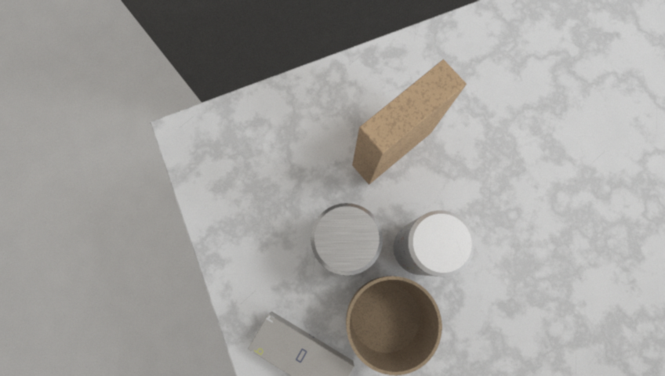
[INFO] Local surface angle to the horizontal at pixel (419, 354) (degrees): 88
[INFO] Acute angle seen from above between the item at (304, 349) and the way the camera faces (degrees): 60
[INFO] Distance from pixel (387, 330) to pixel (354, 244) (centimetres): 14.9
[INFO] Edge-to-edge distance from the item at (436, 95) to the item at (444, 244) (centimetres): 6.8
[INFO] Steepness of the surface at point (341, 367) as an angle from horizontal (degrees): 0
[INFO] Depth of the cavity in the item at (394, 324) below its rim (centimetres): 7.7
